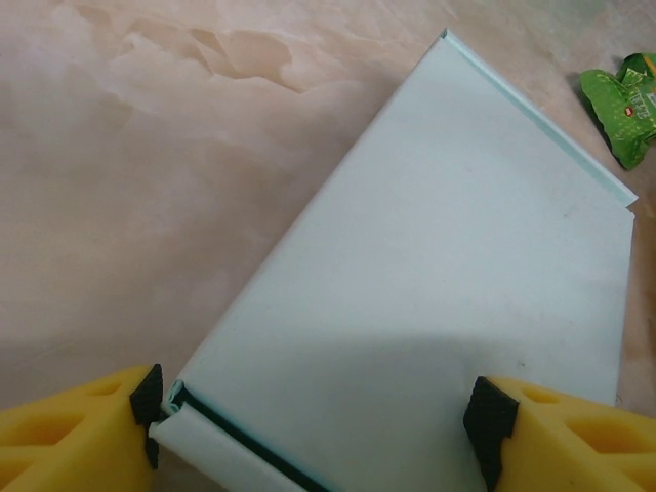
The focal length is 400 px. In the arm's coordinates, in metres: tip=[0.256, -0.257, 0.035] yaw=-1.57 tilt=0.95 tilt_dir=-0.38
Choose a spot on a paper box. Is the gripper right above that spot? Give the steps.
Paper box: pixel (451, 257)
Where the gripper would land: (324, 396)
Gap right in the picture ≈ 0.035 m
Gap up in the picture ≈ 0.037 m
Picture right, in the arm's axes = (cos(yaw), sin(yaw)) = (cos(-1.57), sin(-1.57)) = (0.001, -1.000)
Picture up, in the arm's axes = (-sin(yaw), cos(yaw)) = (1.000, 0.001)
Move = gap right × picture right + gap up × picture up = 0.035 × (0.001, -1.000) + 0.037 × (1.000, 0.001) = (0.037, -0.035) m
Target = tip + move = (0.256, -0.257) + (0.037, -0.035) = (0.293, -0.292) m
Distance to move = √(0.037² + (-0.035)²) = 0.051 m
Lined up (within 0.02 m)? 0.051 ≥ 0.02, so no
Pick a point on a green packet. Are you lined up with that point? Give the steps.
Green packet: pixel (625, 103)
Where the gripper would land: (324, 396)
Gap right in the picture ≈ 0.222 m
Gap up in the picture ≈ 0.186 m
Picture right, in the arm's axes = (cos(yaw), sin(yaw)) = (cos(-1.57), sin(-1.57)) = (0.001, -1.000)
Picture up, in the arm's axes = (-sin(yaw), cos(yaw)) = (1.000, 0.001)
Move = gap right × picture right + gap up × picture up = 0.222 × (0.001, -1.000) + 0.186 × (1.000, 0.001) = (0.186, -0.222) m
Target = tip + move = (0.256, -0.257) + (0.186, -0.222) = (0.442, -0.479) m
Distance to move = √(0.186² + (-0.222)²) = 0.290 m
Lined up (within 0.02 m)? 0.290 ≥ 0.02, so no
